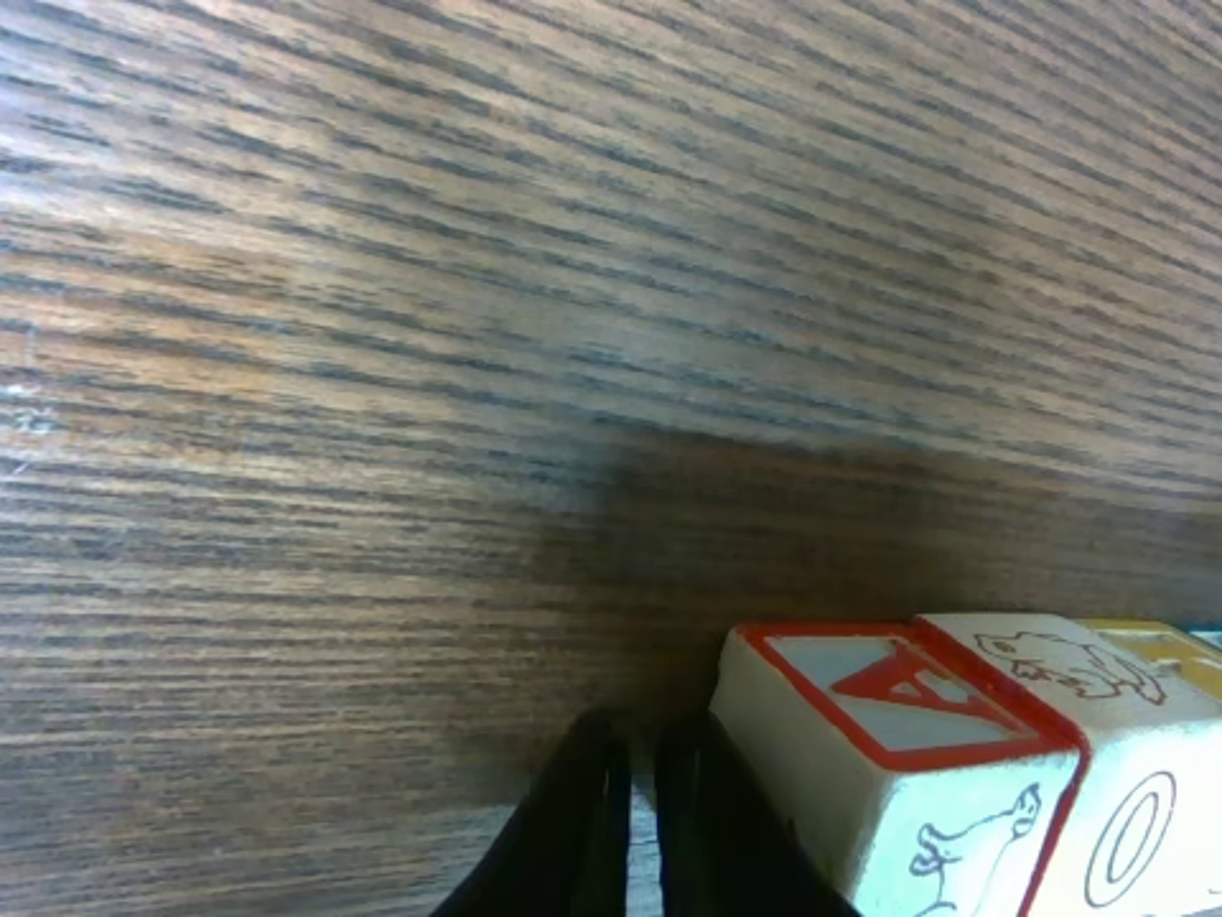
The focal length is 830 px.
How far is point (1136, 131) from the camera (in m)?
0.104
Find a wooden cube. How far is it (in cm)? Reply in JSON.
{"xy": [1207, 790], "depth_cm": 9.9}
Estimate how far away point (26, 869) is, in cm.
7.4
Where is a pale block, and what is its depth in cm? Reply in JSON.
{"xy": [915, 765], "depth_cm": 7.7}
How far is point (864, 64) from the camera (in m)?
0.085
